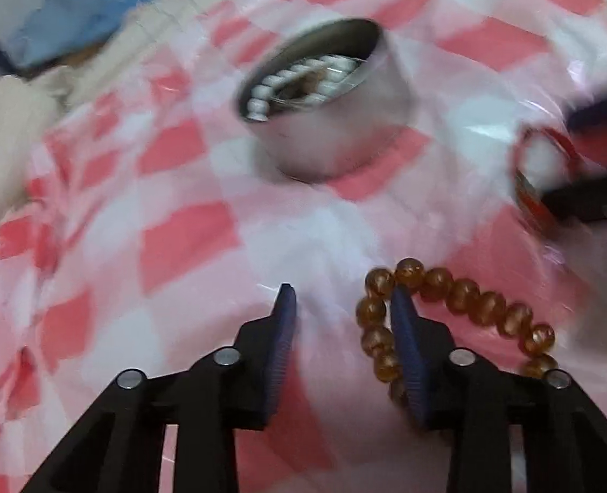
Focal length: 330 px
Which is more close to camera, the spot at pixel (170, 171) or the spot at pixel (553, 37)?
The spot at pixel (553, 37).
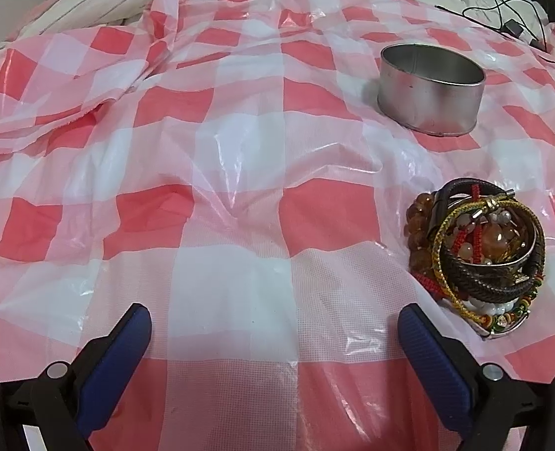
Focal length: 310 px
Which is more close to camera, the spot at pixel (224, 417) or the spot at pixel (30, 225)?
The spot at pixel (224, 417).
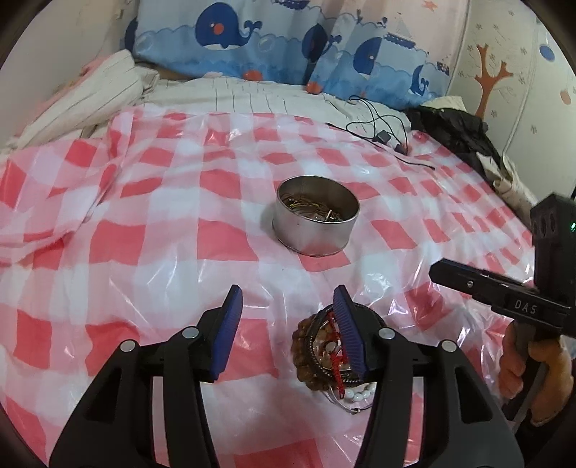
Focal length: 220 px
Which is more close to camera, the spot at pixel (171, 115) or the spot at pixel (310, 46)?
The spot at pixel (171, 115).
